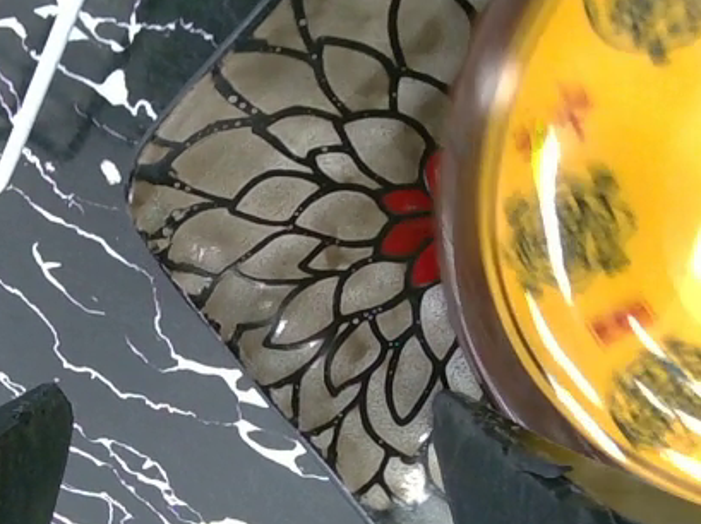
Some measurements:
Does the direction the gripper faces take it within 1 centimeter of the petal-patterned squarish plate at <305, 252>? Yes or no?
Answer: no
How far do the fingertips need to slide left or right to match up with the round plate at <667, 218> (cm)? A rough figure will do.
Answer: 7 centimeters to the right
